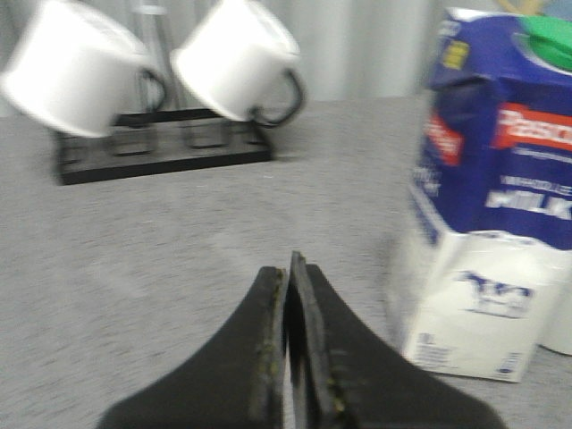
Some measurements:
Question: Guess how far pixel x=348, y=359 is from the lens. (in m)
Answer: ~0.073 m

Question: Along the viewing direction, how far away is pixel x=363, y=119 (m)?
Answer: ~0.621 m

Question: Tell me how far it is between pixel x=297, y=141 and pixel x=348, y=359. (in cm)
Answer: ~48.6 cm

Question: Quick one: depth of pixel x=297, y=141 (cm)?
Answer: ~55.0 cm

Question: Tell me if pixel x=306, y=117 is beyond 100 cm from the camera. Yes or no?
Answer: no

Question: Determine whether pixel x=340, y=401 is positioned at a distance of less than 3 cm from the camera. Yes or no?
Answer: no

